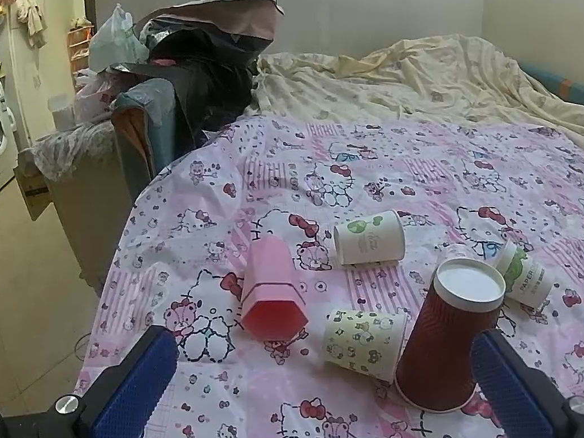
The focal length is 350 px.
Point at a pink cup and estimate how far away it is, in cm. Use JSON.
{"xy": [271, 297], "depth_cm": 32.7}
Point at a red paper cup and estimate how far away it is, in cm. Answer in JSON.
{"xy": [435, 371], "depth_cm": 26.5}
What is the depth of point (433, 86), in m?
1.313
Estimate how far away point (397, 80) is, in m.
1.390
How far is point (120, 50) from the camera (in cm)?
90.5
